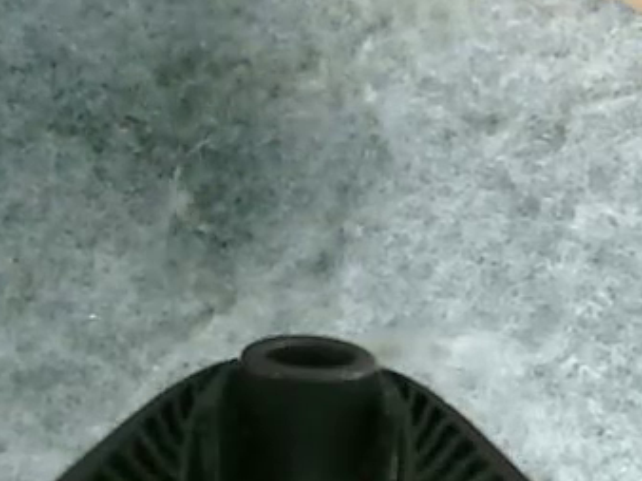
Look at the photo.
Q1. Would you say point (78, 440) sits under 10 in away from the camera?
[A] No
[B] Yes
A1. [B]

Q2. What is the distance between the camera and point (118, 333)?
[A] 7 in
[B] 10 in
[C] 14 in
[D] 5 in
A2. [A]

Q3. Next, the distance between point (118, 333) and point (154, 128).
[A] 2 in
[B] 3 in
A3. [A]

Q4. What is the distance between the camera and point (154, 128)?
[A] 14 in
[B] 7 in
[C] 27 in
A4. [B]

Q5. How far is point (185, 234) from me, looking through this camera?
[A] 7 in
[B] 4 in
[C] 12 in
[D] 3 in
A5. [A]

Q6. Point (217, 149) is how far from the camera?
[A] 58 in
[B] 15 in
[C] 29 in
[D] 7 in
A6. [D]

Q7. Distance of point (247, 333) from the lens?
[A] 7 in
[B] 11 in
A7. [A]

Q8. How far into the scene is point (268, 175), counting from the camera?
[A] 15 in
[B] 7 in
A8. [B]

